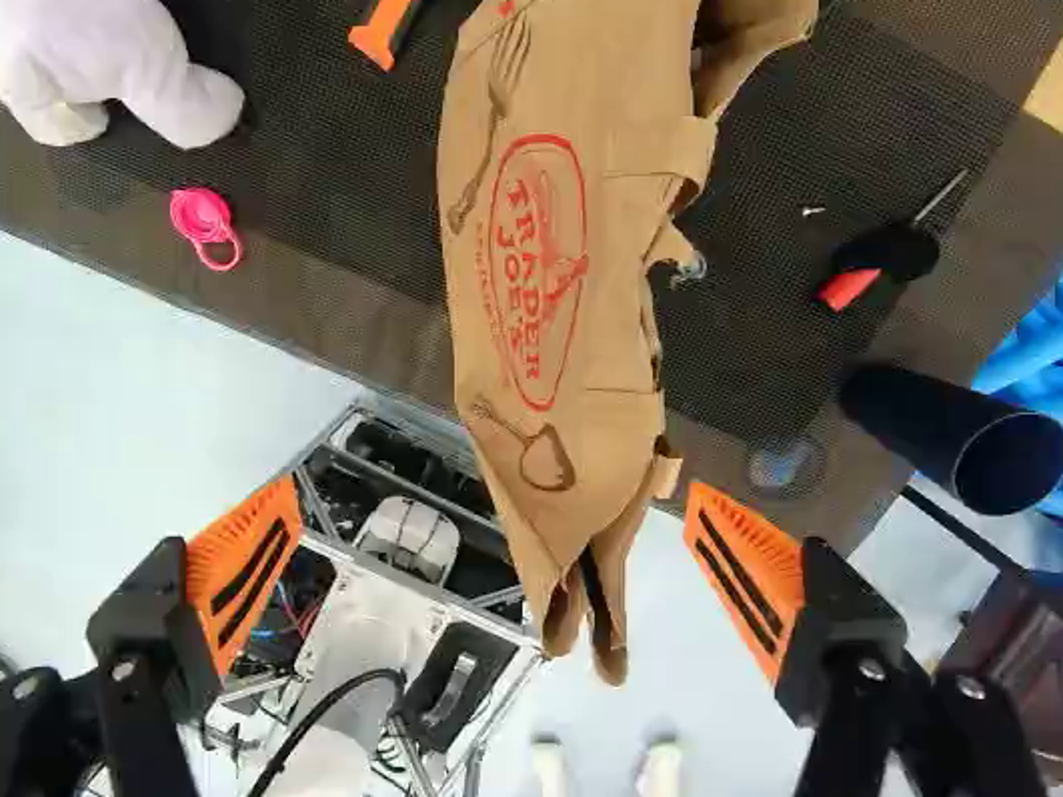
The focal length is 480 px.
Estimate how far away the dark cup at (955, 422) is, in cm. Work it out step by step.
Actual size ≈ 8.2 cm
Endpoints: (935, 482), (967, 389)
Size in pixels = √((967 − 935)² + (482 − 389)²) = 98 px
Depth = focal length × actual size / size in pixels = 480 × 8.2 / 98 = 40.2 cm
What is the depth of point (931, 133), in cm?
42.9
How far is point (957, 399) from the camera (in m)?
0.386
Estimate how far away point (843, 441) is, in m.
0.532
